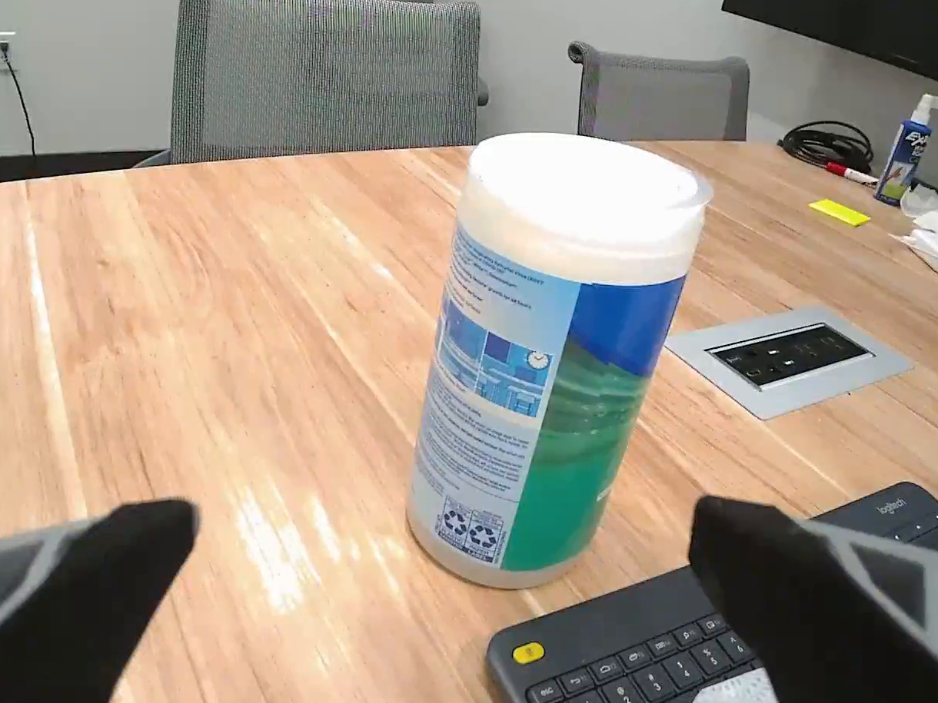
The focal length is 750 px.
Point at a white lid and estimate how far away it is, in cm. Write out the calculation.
Position in the image: (589, 208)
Edges: (468, 181), (698, 234)
Apparent span = sqrt((698 - 468)**2 + (234 - 181)**2) = 236 px
Actual span ~ 9.5 cm
Depth = focal length * actual span / apparent span = 750 * 9.5 / 236 = 30.2 cm
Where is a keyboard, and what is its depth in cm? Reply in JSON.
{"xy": [596, 679], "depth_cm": 32.4}
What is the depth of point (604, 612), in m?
0.356
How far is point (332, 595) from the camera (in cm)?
36.3
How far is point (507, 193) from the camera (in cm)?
29.3
